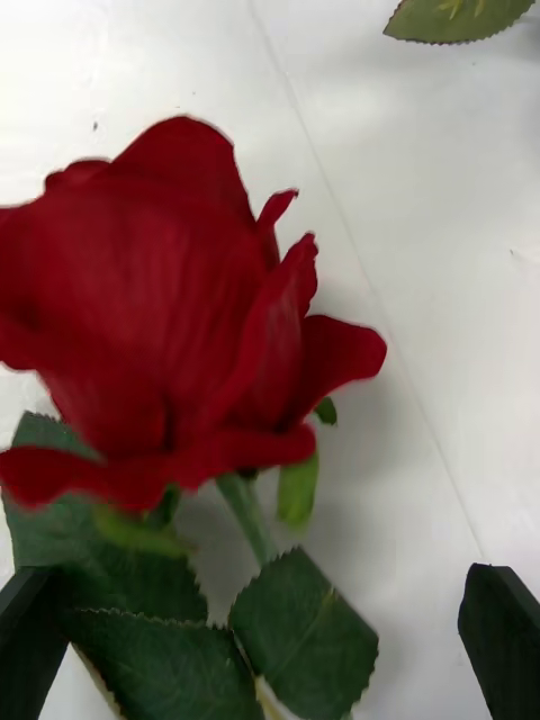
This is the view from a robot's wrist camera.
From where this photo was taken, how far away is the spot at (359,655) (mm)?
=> 94
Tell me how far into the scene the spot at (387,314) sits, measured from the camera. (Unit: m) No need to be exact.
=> 0.14
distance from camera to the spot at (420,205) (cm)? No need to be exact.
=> 15
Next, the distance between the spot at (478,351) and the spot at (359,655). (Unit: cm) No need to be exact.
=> 9
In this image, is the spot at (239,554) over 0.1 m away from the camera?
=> yes
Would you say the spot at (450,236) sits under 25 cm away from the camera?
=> yes
